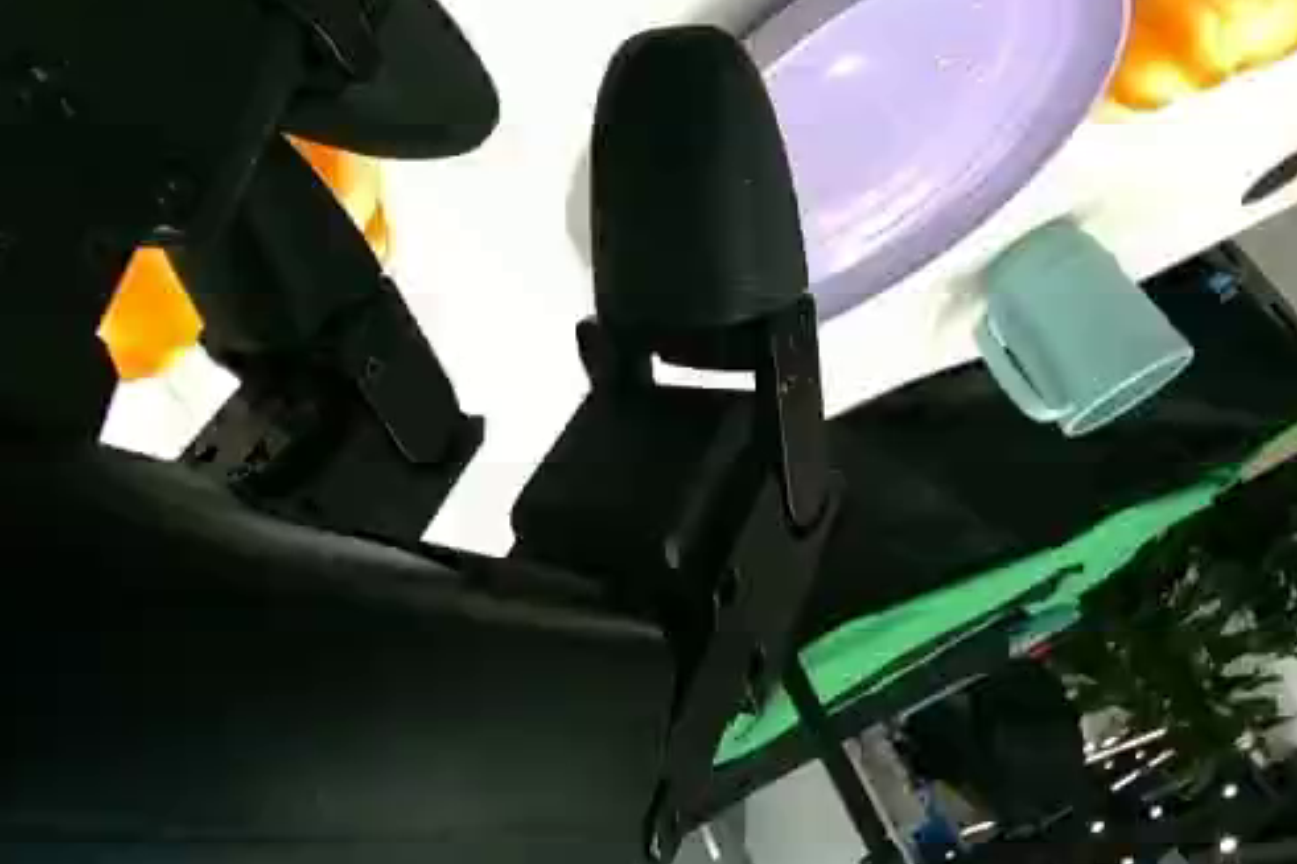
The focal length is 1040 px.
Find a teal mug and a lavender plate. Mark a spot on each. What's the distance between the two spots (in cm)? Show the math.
Teal mug: at (1076, 328), depth ≈ 52.9 cm
Lavender plate: at (957, 91), depth ≈ 37.6 cm
Offset across the image ≈ 12.7 cm
Depth offset = 52.9 - 37.6 = 15.3 cm
Total distance = √(offset across the image² + depth offset²) = √(12.7² + 15.3²) = 19.9 cm
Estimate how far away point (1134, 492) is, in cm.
106.5
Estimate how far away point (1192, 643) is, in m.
4.007
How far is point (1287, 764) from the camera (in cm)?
419.5
